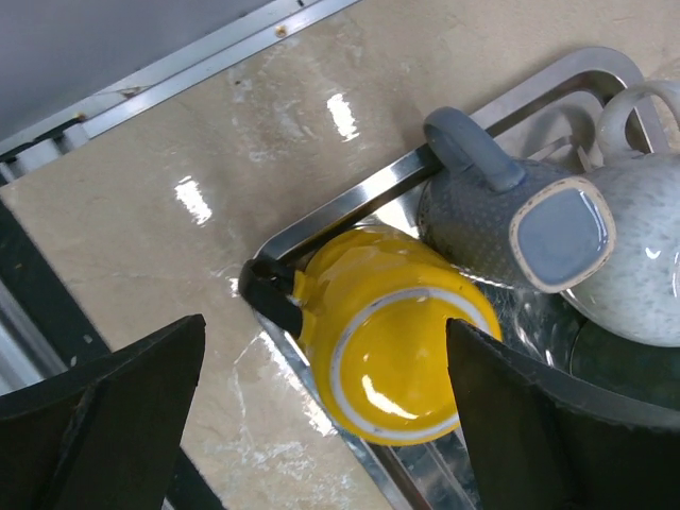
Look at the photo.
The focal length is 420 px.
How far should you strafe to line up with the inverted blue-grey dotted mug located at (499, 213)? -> Best guess: 7.0 cm right.
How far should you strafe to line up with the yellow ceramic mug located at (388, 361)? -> Best guess: 2.5 cm right.
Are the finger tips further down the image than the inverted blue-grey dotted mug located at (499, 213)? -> Yes.
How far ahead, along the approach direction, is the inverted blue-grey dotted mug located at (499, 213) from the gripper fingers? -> Roughly 4.3 cm ahead of the tips.
